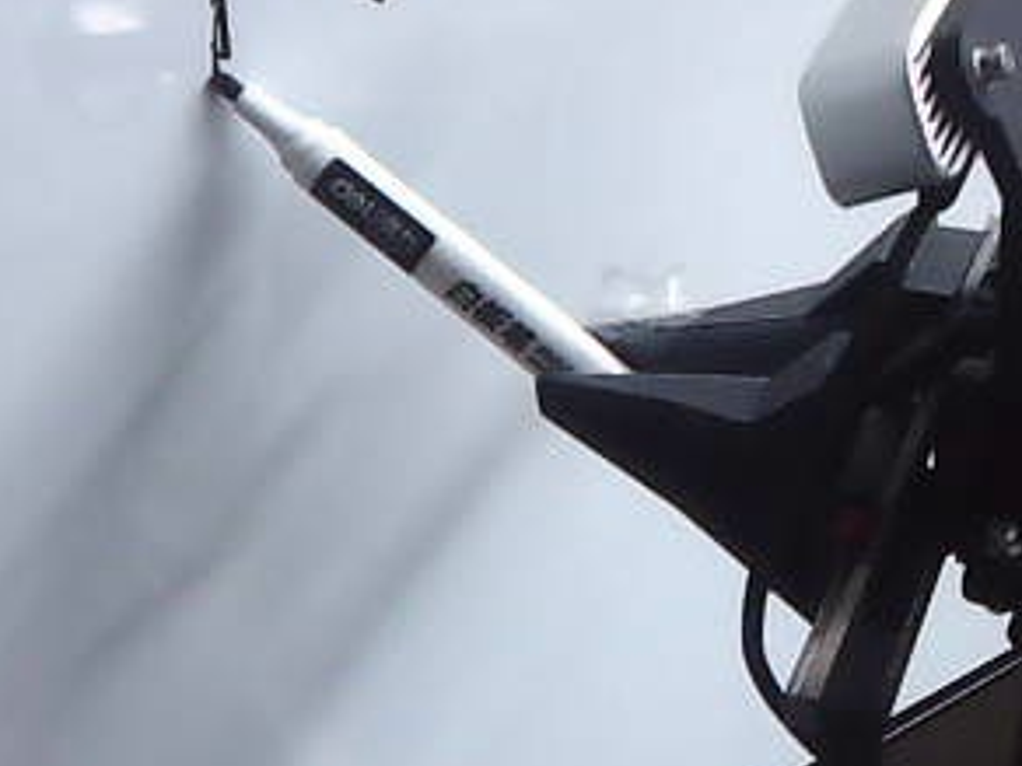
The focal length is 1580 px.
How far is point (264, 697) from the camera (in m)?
0.443
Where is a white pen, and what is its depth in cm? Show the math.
Position in the image: (316, 152)
Endpoints: (217, 75), (585, 372)
Apparent size = sqrt((585 - 217)**2 + (372 - 75)**2) = 473 px
Real size ~ 10.3 cm
Distance from the camera = focal length * real size / apparent size = 1580 * 10.3 / 473 = 34.4 cm
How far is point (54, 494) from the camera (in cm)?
37.2
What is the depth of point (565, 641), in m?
0.511
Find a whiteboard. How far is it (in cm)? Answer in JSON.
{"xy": [47, 603], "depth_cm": 38.5}
